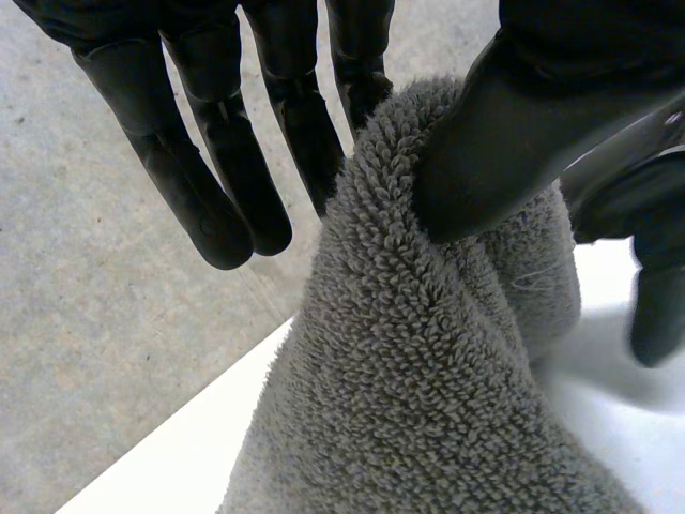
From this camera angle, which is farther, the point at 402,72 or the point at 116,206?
the point at 402,72

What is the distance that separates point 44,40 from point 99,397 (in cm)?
54.3

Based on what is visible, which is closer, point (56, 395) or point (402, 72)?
point (56, 395)

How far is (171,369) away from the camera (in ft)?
2.263

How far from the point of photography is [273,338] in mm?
736

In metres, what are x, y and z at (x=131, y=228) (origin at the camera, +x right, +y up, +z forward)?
(-0.338, 0.051, 0.665)

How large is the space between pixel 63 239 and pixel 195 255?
0.624ft

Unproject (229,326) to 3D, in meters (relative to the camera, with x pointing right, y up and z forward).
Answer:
(-0.198, -0.114, 0.730)

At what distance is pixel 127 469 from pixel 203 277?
0.305 m

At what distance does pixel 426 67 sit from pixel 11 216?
0.815 meters

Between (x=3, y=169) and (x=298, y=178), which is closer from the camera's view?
(x=3, y=169)

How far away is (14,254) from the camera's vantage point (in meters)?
0.599

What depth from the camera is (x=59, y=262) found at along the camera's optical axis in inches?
24.52

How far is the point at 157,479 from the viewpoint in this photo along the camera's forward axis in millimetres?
530

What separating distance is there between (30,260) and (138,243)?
0.146 meters

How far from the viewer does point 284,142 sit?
0.773 metres

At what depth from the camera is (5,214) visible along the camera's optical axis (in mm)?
595

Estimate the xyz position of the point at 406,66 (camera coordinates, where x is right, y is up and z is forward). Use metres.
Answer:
(0.133, 0.413, 0.891)

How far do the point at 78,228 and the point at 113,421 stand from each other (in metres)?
0.304

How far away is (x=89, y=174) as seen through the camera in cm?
64.0

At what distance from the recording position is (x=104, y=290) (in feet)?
2.127
